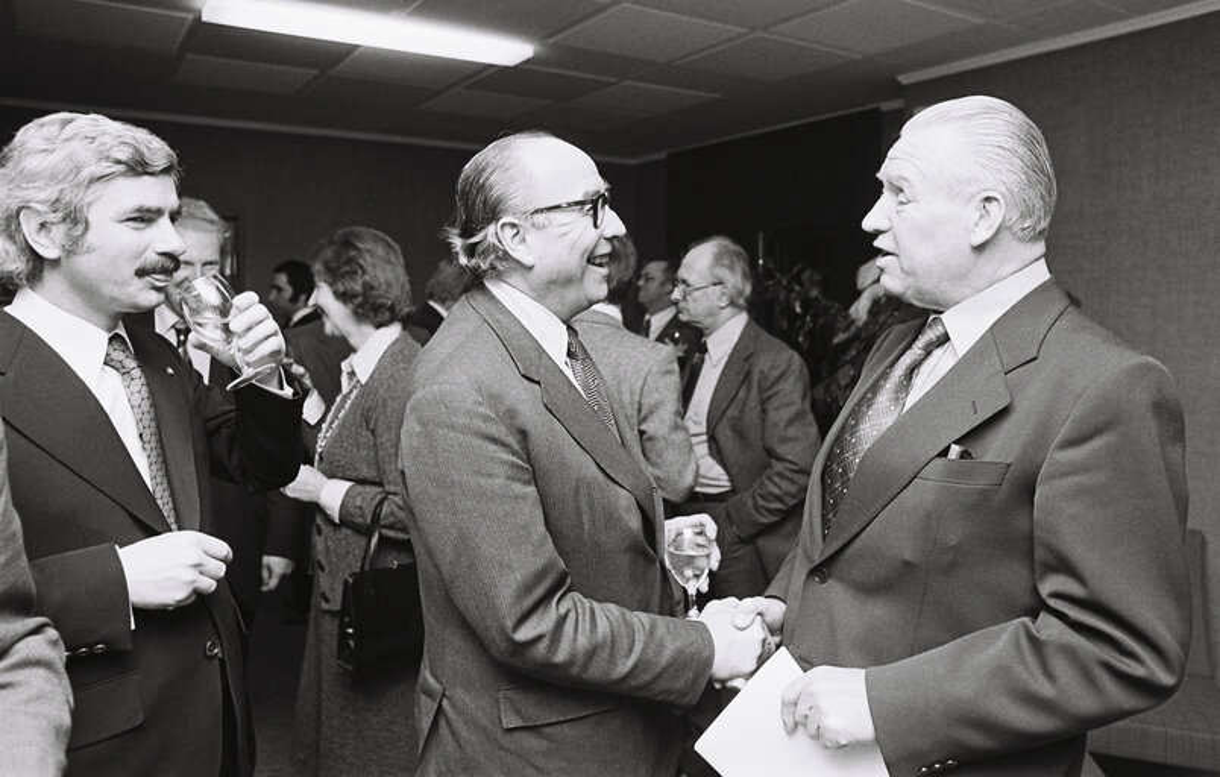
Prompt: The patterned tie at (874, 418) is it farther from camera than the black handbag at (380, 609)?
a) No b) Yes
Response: a

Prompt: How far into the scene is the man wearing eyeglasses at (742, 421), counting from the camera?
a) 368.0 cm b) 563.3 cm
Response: a

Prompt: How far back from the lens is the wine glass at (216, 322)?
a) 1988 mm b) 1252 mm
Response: a

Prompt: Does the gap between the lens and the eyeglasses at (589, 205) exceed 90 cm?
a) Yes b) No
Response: a

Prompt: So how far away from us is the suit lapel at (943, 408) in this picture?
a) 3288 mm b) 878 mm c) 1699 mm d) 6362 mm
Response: c

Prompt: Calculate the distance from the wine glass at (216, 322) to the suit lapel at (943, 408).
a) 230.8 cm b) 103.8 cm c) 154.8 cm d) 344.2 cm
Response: b

